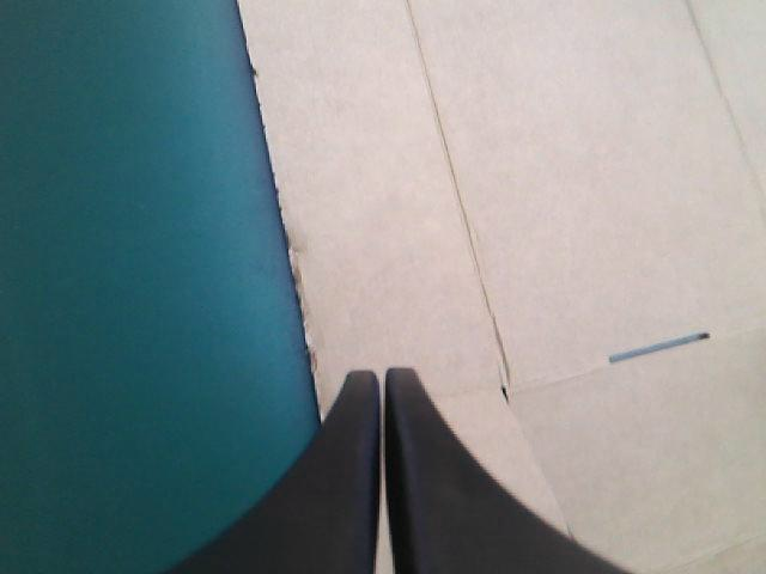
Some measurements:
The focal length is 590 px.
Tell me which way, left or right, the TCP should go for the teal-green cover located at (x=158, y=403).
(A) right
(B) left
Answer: B
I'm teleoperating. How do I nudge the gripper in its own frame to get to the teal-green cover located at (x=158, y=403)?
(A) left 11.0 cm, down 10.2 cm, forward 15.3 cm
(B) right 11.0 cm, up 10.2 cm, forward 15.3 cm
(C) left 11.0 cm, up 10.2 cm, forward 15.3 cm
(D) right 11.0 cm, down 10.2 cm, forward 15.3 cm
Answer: A
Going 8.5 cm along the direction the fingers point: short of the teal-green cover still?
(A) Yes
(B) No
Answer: A
